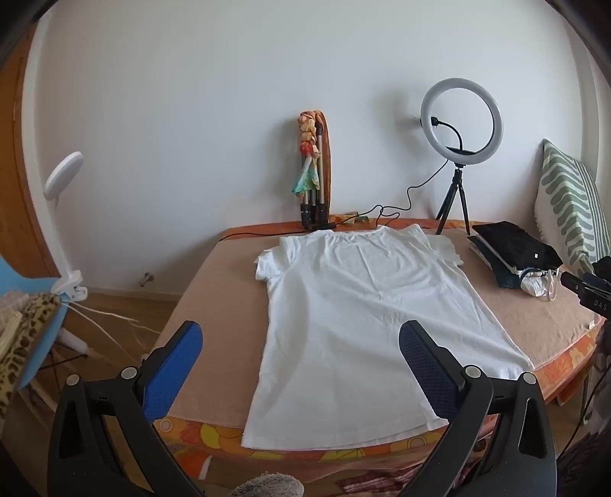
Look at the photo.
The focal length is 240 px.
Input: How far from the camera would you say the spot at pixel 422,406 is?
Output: 0.222 meters
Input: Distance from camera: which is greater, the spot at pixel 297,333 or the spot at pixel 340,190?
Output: the spot at pixel 340,190
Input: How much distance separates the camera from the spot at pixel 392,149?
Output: 0.617 meters
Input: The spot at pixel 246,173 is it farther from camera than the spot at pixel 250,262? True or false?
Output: true
